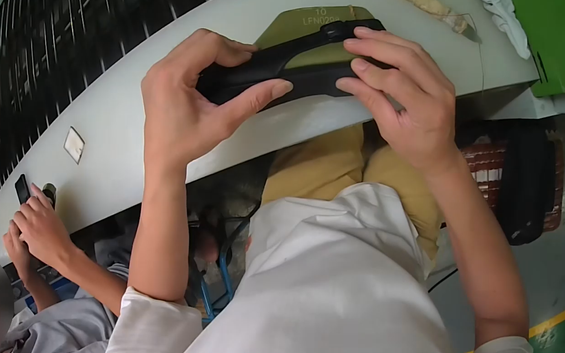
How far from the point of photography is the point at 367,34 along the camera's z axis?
0.238m

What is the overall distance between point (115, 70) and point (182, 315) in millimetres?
399

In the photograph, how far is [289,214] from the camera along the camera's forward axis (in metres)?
0.438

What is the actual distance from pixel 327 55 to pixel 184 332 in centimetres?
34.6

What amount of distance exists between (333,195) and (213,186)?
693 millimetres

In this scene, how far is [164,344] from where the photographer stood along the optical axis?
245 mm

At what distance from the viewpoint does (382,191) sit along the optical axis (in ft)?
1.492

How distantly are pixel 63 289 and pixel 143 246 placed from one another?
1.060 metres

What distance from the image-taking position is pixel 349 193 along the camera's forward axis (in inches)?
18.08

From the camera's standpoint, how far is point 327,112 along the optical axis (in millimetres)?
326

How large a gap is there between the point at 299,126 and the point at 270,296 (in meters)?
0.201

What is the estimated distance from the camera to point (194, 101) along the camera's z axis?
8.68 inches

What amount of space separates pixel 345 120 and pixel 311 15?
131mm

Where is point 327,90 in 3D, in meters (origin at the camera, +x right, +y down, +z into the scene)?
(0.048, -0.091, 0.280)

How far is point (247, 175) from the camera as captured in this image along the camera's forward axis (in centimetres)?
114.4

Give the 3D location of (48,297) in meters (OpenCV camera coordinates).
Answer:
(-0.601, 0.290, 0.477)

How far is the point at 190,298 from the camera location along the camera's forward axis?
63.6 centimetres

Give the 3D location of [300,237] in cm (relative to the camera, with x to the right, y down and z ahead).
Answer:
(2.6, 8.6, 38.7)
